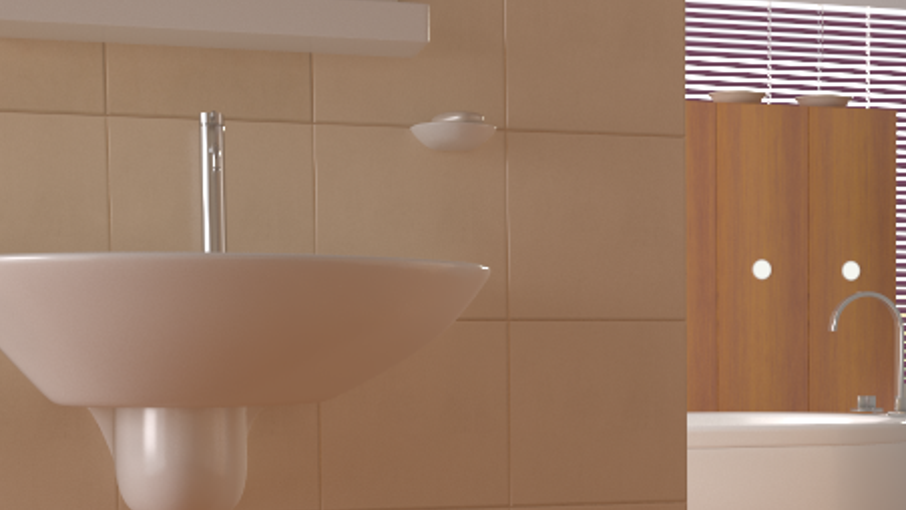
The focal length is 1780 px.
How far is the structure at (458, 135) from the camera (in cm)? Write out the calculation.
Edge pixels: (411, 131), (493, 135)
True span ≈ 11.4 cm
Span in the image = √((493 - 411)² + (135 - 131)²) = 82 px
Depth = focal length · true span / span in the image = 1780 · 11.4 / 82 = 247.5 cm
